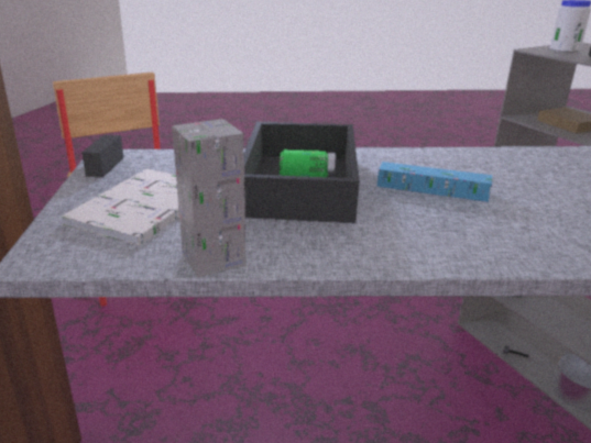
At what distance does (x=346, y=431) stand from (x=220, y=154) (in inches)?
50.28

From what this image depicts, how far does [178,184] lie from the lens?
2.408 ft

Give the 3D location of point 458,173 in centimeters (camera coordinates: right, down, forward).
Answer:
(29.2, -8.8, 101.1)

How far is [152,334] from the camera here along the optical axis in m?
2.06

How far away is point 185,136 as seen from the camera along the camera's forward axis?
0.67m

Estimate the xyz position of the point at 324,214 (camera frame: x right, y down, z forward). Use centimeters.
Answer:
(4.6, -1.1, 89.8)

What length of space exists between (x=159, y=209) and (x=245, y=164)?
166 mm

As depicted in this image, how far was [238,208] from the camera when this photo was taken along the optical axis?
72.7 cm

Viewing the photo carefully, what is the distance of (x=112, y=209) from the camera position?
88.9 centimetres

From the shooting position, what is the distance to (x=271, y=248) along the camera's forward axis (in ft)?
2.69

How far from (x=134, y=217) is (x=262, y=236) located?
0.694 feet

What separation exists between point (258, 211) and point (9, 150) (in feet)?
2.05

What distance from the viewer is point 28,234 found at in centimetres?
83.6

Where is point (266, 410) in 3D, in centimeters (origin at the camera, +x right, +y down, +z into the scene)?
(-9.4, 61.1, 175.4)

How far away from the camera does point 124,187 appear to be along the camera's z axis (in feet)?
3.18

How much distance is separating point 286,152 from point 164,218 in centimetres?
26.9

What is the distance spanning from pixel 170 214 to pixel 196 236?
183 millimetres

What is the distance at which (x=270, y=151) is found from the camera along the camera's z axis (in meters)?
1.16
